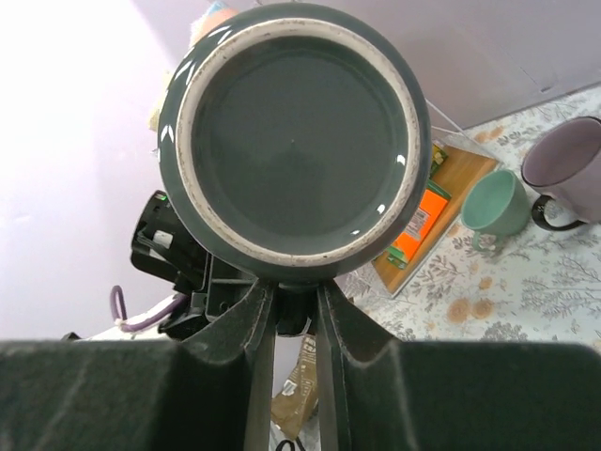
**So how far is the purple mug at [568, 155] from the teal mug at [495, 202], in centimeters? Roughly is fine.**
around 12 cm

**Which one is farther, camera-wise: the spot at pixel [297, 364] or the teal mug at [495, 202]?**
the spot at pixel [297, 364]

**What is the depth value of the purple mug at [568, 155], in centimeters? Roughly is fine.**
around 43 cm

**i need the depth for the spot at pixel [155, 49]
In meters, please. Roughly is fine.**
around 0.78 m

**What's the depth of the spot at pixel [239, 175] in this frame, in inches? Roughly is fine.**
around 4 in

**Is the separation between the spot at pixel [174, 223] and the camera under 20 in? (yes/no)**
yes

